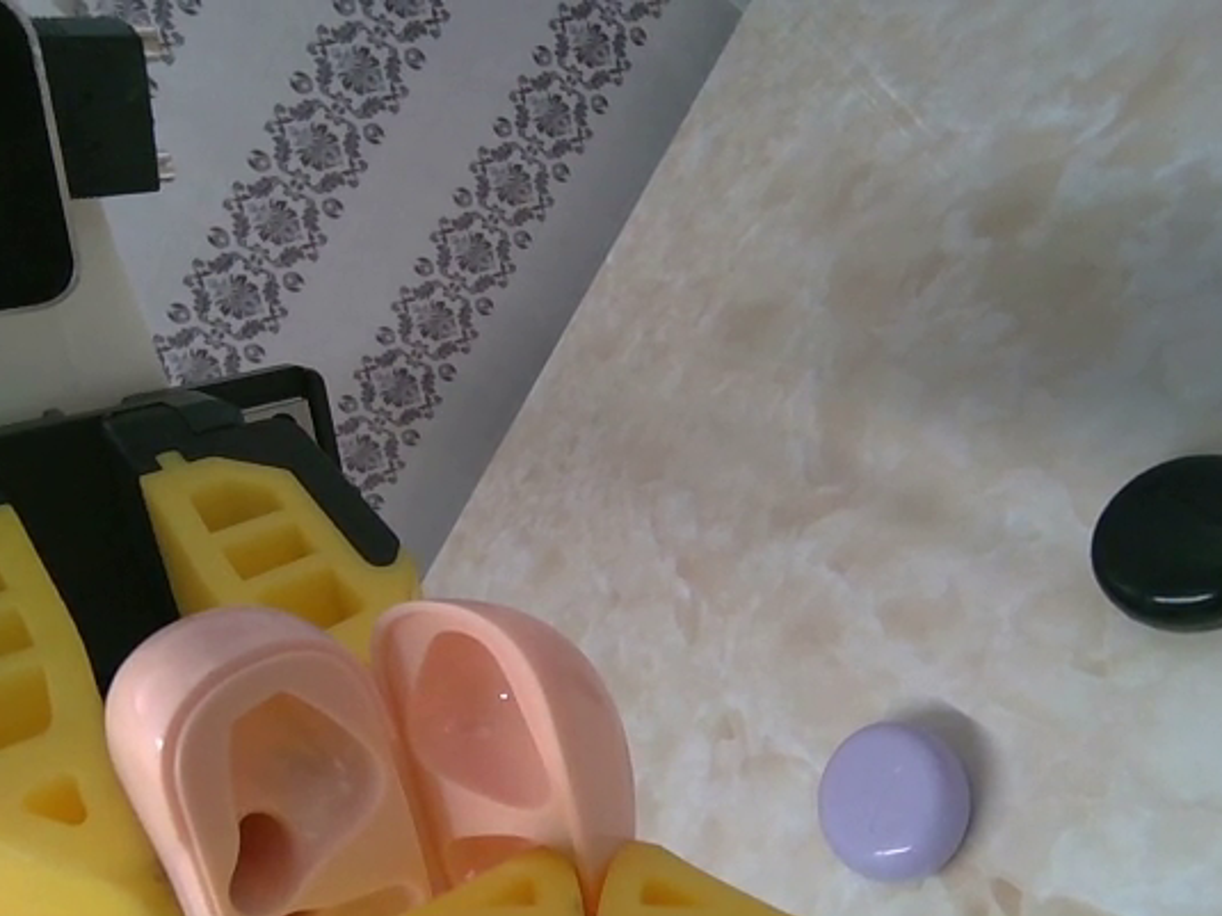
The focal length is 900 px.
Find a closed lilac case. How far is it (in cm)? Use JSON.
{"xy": [898, 800], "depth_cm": 26.8}
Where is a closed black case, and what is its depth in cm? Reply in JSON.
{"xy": [1200, 542], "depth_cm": 22.9}
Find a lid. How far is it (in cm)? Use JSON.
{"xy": [510, 720], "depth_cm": 8.7}
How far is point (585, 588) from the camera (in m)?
0.496
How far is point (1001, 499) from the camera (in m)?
0.306
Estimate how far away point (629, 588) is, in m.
0.464
